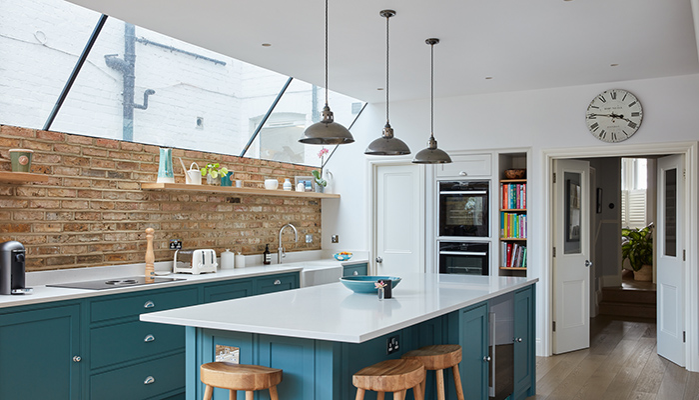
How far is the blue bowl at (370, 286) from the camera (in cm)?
363.1
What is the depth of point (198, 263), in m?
4.984
